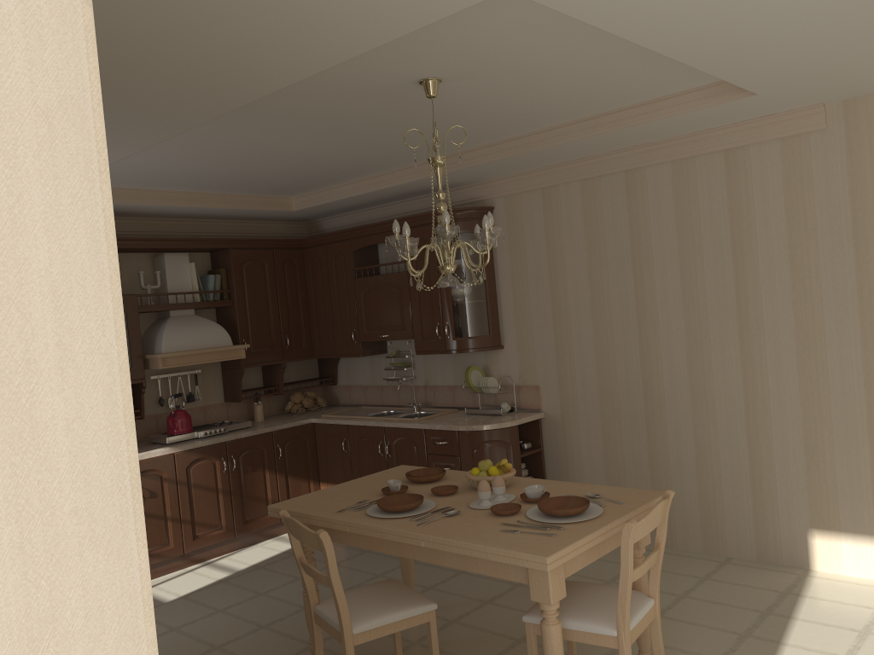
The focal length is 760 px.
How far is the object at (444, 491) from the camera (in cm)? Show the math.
Endpoints: (431, 491), (458, 489)
Physical size ≈ 12.3 cm
Size in the image = sqrt((458 - 431)^2 + (491 - 489)^2) = 27 px
Distance from the camera = focal length * physical size / size in the image = 760 * 12.3 / 27 = 346.2 cm
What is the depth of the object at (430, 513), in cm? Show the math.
Endpoints: (411, 520), (450, 506)
Physical size ≈ 17.2 cm
Size in the image = sqrt((450 - 411)^2 + (520 - 506)^2) = 41 px
Distance from the camera = focal length * physical size / size in the image = 760 * 17.2 / 41 = 318.8 cm
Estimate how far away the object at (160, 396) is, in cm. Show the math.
Endpoints: (160, 378), (160, 406)
Physical size ≈ 21.3 cm
Size in the image = 406 - 378 = 28 px
Distance from the camera = focal length * physical size / size in the image = 760 * 21.3 / 28 = 578.1 cm
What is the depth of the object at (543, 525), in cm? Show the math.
Endpoints: (516, 522), (563, 528)
Physical size ≈ 17.6 cm
Size in the image = sqrt((563 - 516)^2 + (528 - 522)^2) = 47 px
Distance from the camera = focal length * physical size / size in the image = 760 * 17.6 / 47 = 284.6 cm
